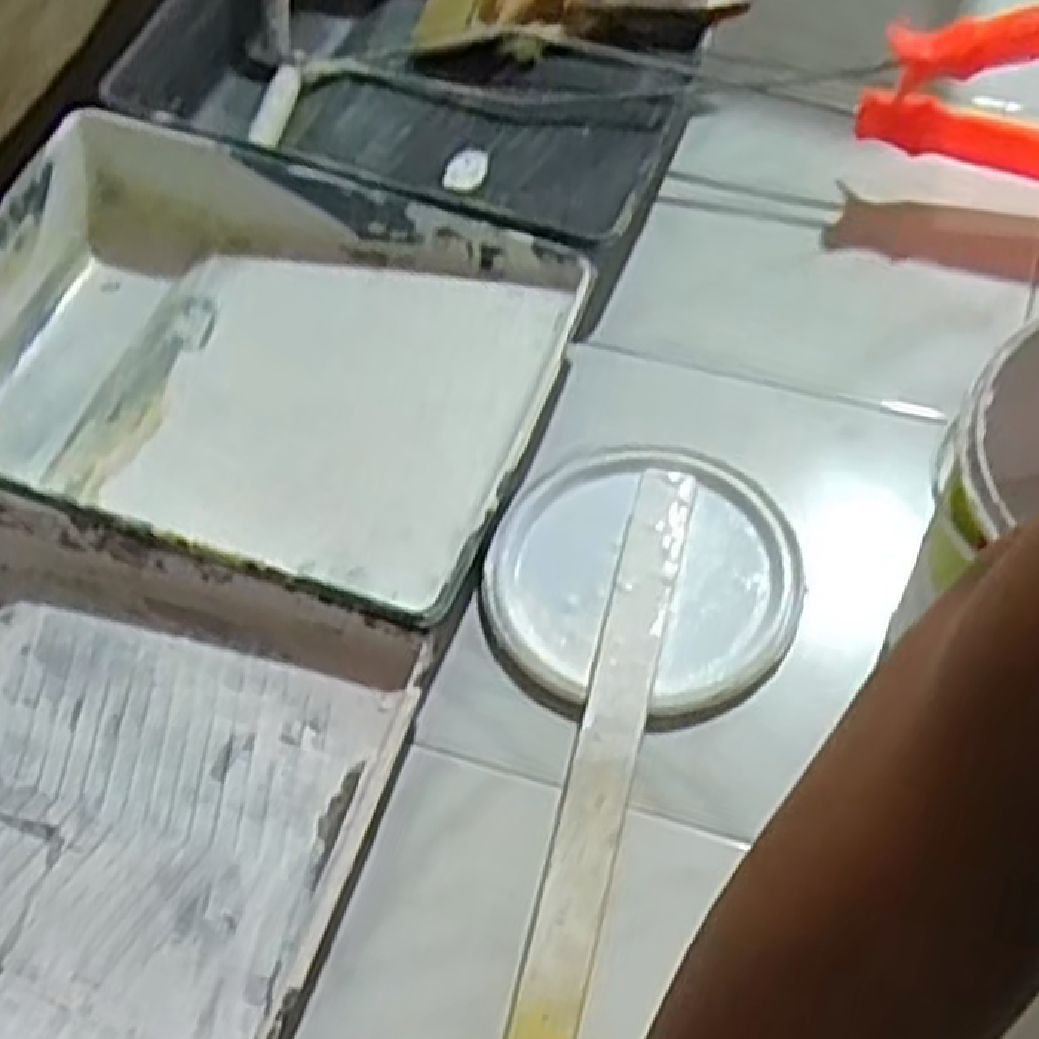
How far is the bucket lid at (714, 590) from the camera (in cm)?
67.6
